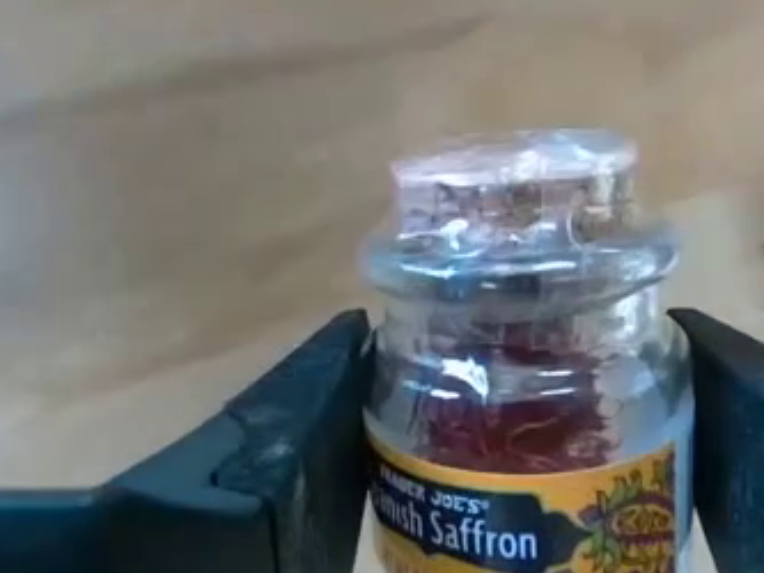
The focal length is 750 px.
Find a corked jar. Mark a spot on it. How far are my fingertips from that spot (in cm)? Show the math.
Where the fingertips would meet: pixel (513, 342), depth ≈ 11.0 cm
Corked jar: pixel (528, 415), depth ≈ 7.5 cm
Ahead = object depth - fingertip depth = 7.5 - 11.0 = -3.5 cm
Right of the fingertips ≈ -0.2 cm
Down from the fingertips ≈ 0.2 cm
Straight-line distance = √(ahead² + right² + down²) = √((-3.5)² + (-0.2)² + 0.2²) = 3.5 cm
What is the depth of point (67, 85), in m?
0.116
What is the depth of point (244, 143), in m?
0.124
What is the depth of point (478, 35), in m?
0.136
